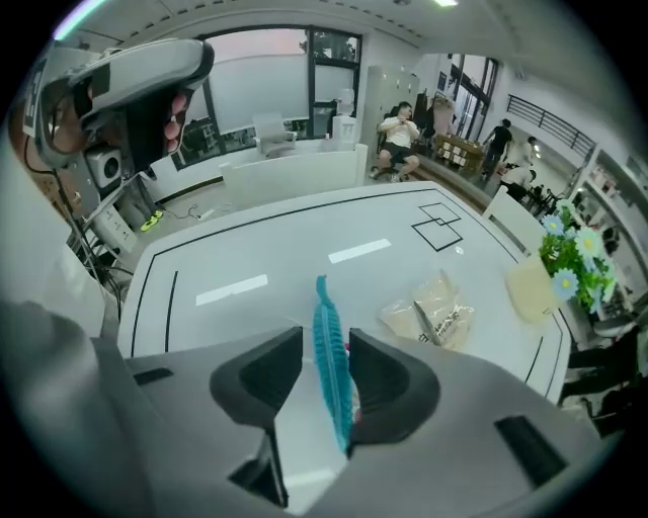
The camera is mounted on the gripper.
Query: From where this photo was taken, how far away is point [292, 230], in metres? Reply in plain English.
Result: The camera depth at point [292, 230] is 0.24 m.
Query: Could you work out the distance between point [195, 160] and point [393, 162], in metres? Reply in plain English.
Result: The direct distance between point [195, 160] and point [393, 162] works out to 3.27 m.
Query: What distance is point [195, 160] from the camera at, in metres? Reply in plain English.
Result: Measured from the camera, point [195, 160] is 1.93 m away.
